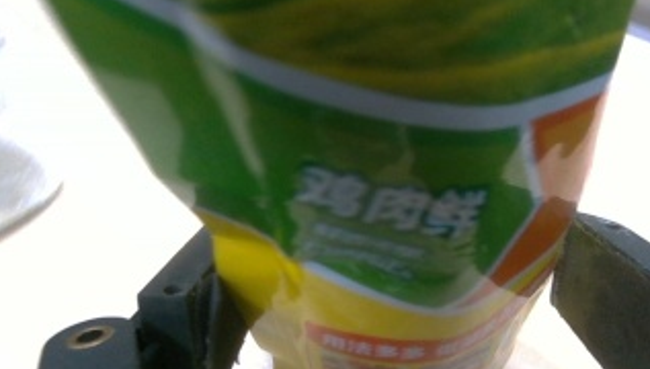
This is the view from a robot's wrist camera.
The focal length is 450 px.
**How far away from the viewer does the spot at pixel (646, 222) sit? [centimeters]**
21.9 centimeters

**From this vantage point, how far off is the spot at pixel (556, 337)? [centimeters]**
16.7 centimeters

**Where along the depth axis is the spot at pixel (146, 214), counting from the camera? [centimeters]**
20.3 centimeters

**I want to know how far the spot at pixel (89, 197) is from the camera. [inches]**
8.2 inches

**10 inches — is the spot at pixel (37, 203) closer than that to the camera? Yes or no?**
yes

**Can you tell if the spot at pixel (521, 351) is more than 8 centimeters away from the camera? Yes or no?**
yes

